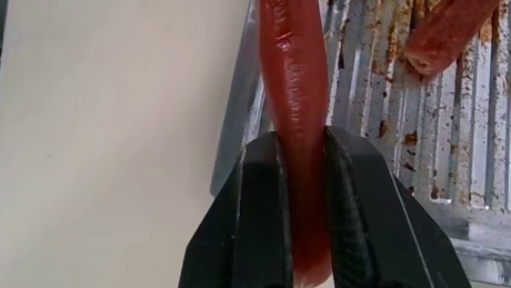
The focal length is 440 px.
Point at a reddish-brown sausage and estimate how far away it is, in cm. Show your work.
Position in the image: (293, 59)
Edges: (268, 101), (326, 95)
Apparent size = sqrt((326 - 268)**2 + (101 - 95)**2) = 58 px
Physical size ~ 1.3 cm
Distance from the camera = focal length * physical size / apparent size = 440 * 1.3 / 58 = 9.9 cm
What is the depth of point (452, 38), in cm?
15.1
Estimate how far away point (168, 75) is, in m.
0.16
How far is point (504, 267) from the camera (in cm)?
14.3
